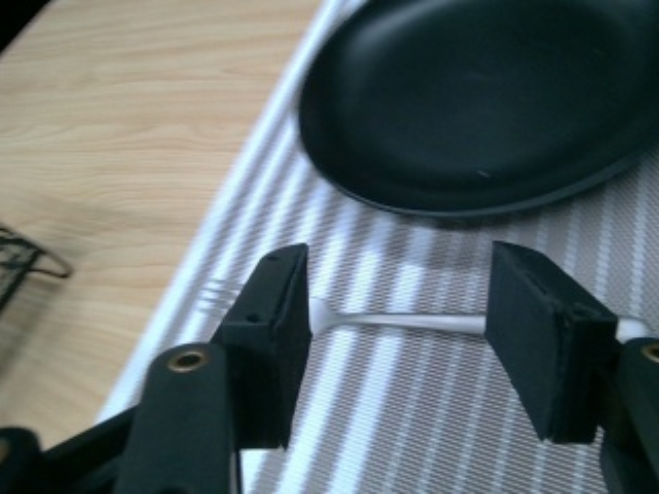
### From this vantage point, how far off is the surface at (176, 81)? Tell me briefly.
Somewhere near 401 millimeters.

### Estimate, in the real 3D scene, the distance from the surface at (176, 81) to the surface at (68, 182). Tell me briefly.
123 millimeters or so.

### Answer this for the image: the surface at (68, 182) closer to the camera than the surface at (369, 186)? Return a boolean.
false

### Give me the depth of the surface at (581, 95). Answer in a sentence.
That's 213 millimeters.

